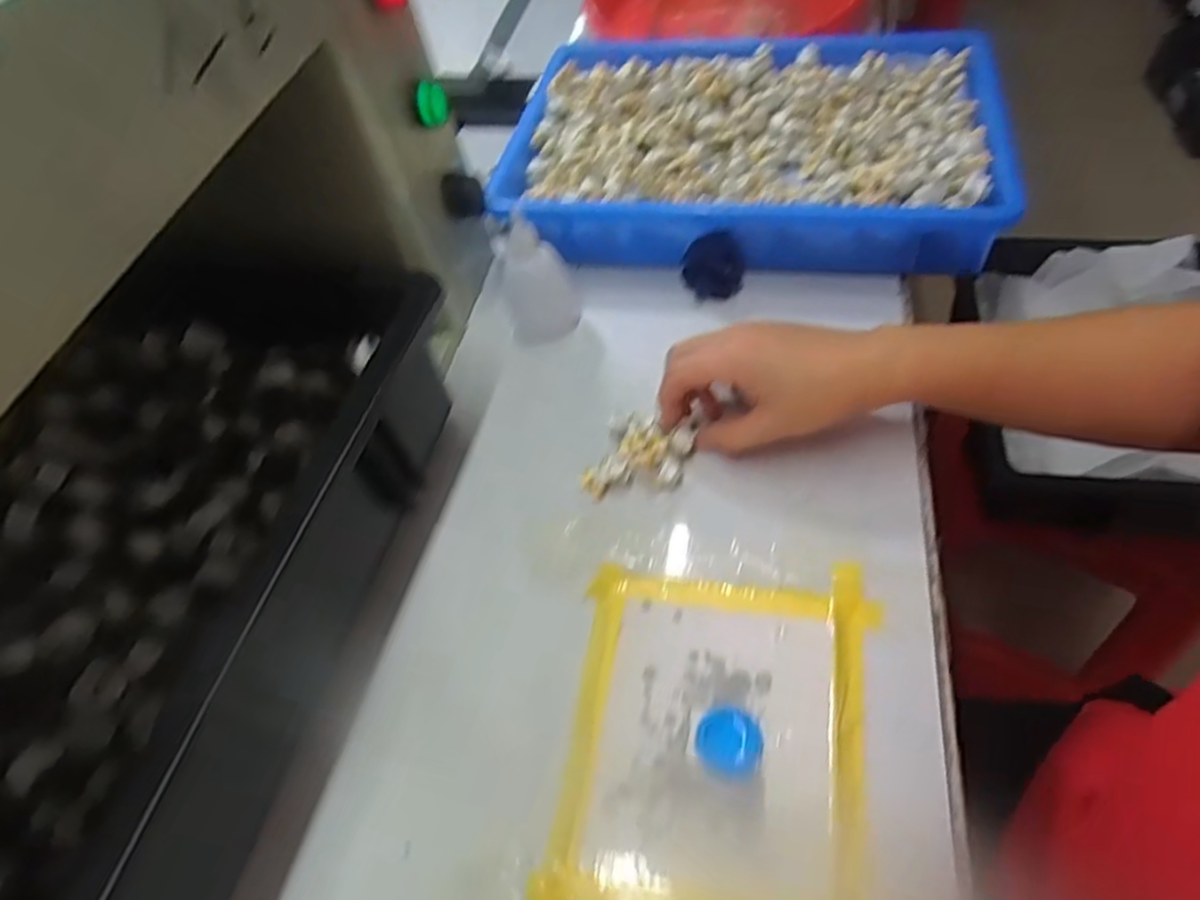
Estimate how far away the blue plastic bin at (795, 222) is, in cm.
55.0
